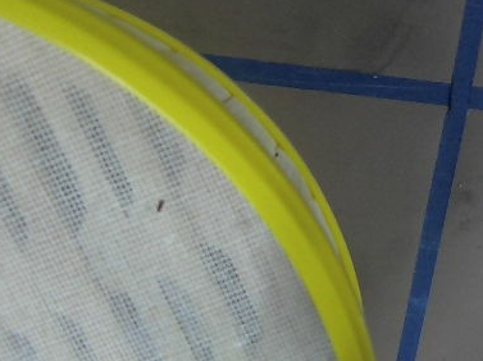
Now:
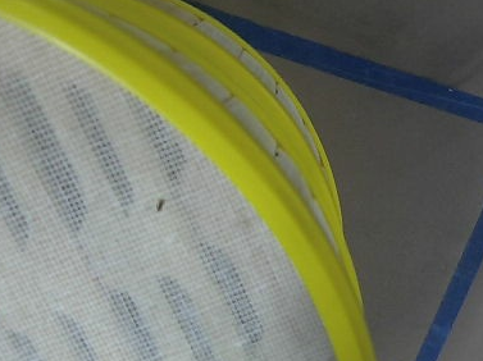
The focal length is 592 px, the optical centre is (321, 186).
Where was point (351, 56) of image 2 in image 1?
[277, 64]
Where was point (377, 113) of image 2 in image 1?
[312, 111]
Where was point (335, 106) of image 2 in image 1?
[272, 113]
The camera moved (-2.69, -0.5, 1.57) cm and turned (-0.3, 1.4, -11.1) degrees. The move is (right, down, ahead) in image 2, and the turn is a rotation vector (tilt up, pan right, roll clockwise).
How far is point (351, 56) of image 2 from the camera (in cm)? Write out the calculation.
In image 1: (277, 64)
Lens distortion: small
Corrected for the turn = (277, 64) rotated by (0.3, -1.4, 11.1) degrees = (287, 53)
Disparity in x = 287 - 351 = -64 px
Pixels from centre = 287 - 321 = -34 px
Depth = (focal length * move right - pixels from centre * move ahead) / disparity = (592 * (-2.69) - (-34) * 1.57) / (-64) = (-1592.48 - (-53.38)) / (-64) = -1539.1 / (-64) = 24.0 cm
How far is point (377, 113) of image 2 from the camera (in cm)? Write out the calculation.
In image 1: (312, 111)
Lens distortion: small
Corrected for the turn = (312, 111) rotated by (0.3, -1.4, 11.1) degrees = (313, 106)
Disparity in x = 313 - 377 = -64 px
Pixels from centre = 313 - 321 = -8 px
Depth = (focal length * move right - pixels from centre * move ahead) / disparity = (592 * (-2.69) - (-8) * 1.57) / (-64) = (-1592.48 - (-12.56)) / (-64) = -1579.92 / (-64) = 24.7 cm
